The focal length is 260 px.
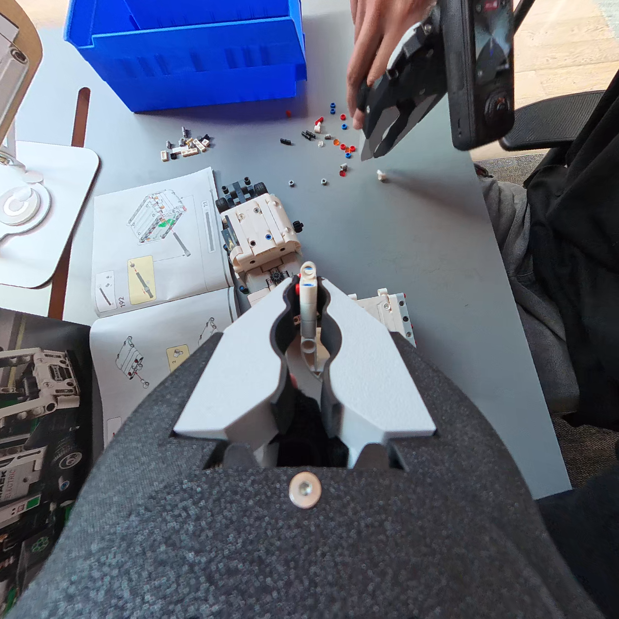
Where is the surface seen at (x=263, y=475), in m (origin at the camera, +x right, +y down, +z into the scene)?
(-0.009, 0.033, 0.052)

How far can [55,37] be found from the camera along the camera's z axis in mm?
463

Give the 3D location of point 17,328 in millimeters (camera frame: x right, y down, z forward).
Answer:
(-280, 18, 249)

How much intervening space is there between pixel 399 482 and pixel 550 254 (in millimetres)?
547

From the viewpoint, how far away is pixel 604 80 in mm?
1308

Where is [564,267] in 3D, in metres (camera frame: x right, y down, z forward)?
(0.399, -0.065, 0.407)

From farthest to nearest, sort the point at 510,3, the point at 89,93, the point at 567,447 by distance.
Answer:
1. the point at 567,447
2. the point at 89,93
3. the point at 510,3

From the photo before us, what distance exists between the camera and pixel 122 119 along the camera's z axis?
1.361 ft

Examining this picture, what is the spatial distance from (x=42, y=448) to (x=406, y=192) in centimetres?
50.7

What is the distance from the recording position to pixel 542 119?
0.441 meters

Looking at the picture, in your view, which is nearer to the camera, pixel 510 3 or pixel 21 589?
pixel 510 3

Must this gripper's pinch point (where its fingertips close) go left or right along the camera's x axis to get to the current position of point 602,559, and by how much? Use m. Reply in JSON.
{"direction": "right", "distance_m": 0.279}

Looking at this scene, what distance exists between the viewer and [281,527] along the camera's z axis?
0.147ft

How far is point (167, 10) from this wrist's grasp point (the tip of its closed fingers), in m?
0.617

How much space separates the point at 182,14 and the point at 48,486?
70.2cm

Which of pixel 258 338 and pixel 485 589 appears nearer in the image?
pixel 485 589

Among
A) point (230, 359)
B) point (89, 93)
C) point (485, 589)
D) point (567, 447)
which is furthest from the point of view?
point (567, 447)

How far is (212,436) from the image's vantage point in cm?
6.3

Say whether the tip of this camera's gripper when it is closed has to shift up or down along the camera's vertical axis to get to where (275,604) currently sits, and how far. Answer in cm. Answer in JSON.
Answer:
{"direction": "down", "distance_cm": 5.7}

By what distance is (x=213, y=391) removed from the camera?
7.4 centimetres

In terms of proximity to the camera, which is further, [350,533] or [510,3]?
[510,3]

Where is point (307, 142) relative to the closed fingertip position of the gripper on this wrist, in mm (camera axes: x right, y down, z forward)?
(-4, -239, 240)

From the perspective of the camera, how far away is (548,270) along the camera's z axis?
42.8 cm

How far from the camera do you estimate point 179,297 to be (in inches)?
13.13

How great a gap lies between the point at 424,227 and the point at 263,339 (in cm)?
33.7

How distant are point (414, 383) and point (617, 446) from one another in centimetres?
47.5

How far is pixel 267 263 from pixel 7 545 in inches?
12.38
